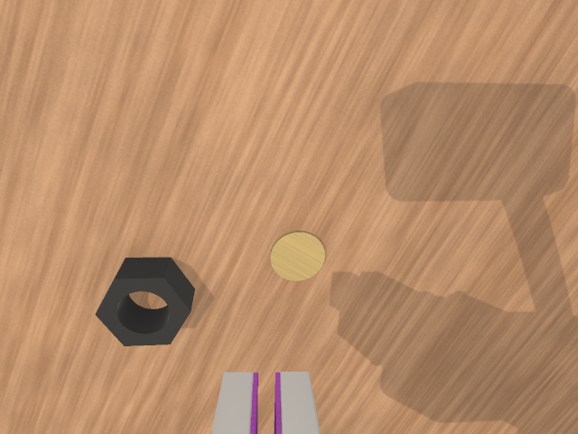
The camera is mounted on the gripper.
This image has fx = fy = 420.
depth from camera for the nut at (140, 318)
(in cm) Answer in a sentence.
The camera is separated from the nut at (140, 318) by 18 cm.
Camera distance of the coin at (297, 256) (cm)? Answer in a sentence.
Looking through the camera, the coin at (297, 256) is about 18 cm away.
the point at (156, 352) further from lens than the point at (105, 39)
Yes
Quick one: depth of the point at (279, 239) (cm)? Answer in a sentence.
The camera is separated from the point at (279, 239) by 18 cm.
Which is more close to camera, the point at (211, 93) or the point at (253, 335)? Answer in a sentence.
Between the point at (211, 93) and the point at (253, 335), the one closer to the camera is the point at (211, 93).
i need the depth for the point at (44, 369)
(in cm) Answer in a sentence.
The estimated depth of the point at (44, 369) from the camera is 19 cm.
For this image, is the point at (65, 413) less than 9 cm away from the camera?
No
